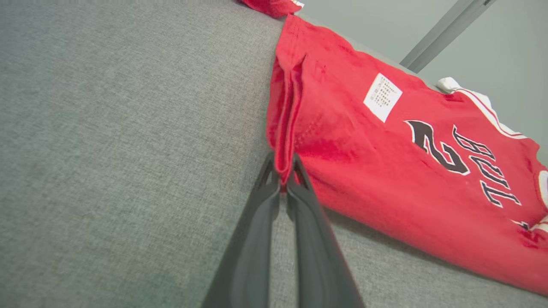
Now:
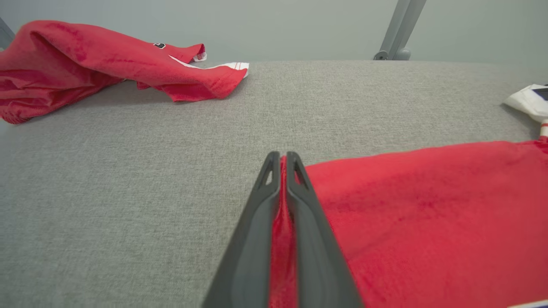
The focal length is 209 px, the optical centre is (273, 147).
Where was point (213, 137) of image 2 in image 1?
[262, 37]
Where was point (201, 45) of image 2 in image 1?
out of view
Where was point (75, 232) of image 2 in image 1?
[134, 41]
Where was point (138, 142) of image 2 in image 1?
[199, 11]
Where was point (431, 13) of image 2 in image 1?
[448, 56]
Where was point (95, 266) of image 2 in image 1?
[148, 67]
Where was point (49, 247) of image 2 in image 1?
[107, 41]
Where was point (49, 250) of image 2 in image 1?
[106, 42]
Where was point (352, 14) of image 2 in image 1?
[388, 25]
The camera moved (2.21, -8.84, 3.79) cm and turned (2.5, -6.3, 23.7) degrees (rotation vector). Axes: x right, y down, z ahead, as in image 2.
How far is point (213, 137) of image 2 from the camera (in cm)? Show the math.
In image 1: (262, 37)
Lens distortion: small
Without the rotation = (262, 37) rotated by (-2.5, 6.3, -23.7) degrees = (244, 58)
Shift in y = 58 - 137 = -79 px
Pixels from centre = 58 - 147 = -89 px
Depth = (focal length · move down - pixels from centre · move ahead) / shift = (209 · (-8.84) - (-89) · 3.79) / (-79) = (-1847.56 - (-337.31)) / (-79) = -1510.25 / (-79) = 19.1 cm
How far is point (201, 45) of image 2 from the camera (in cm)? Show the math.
In image 1: out of view, so can't triangulate
Depth by eye ≈ 32.6 cm
